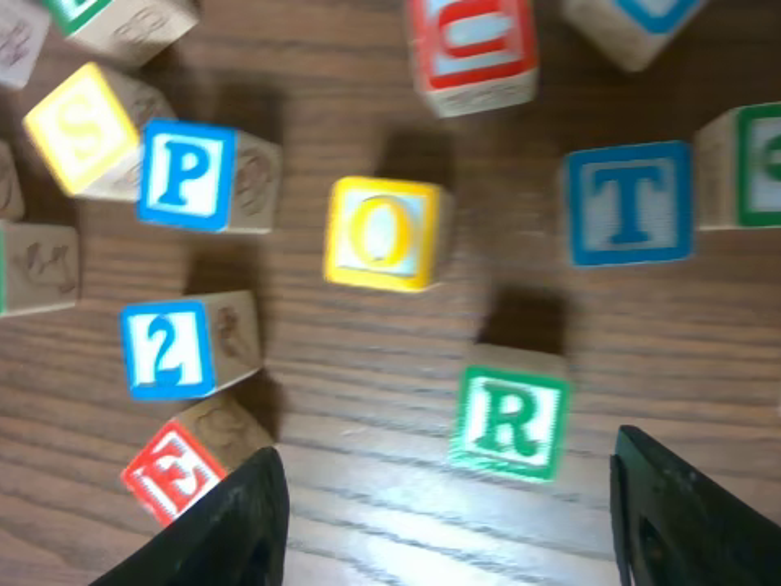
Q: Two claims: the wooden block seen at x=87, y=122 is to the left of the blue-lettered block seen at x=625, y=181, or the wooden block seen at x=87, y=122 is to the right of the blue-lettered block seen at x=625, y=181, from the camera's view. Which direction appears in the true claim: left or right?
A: Left
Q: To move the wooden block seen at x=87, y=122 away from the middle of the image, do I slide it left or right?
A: Left
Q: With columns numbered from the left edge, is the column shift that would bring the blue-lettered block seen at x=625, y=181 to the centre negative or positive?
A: Negative
